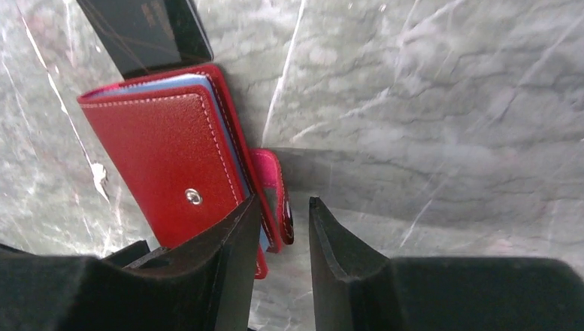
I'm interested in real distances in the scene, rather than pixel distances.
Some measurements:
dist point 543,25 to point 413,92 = 4 cm
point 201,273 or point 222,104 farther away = point 222,104
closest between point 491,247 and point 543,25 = point 543,25
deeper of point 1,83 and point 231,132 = point 1,83
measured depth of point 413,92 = 11 cm
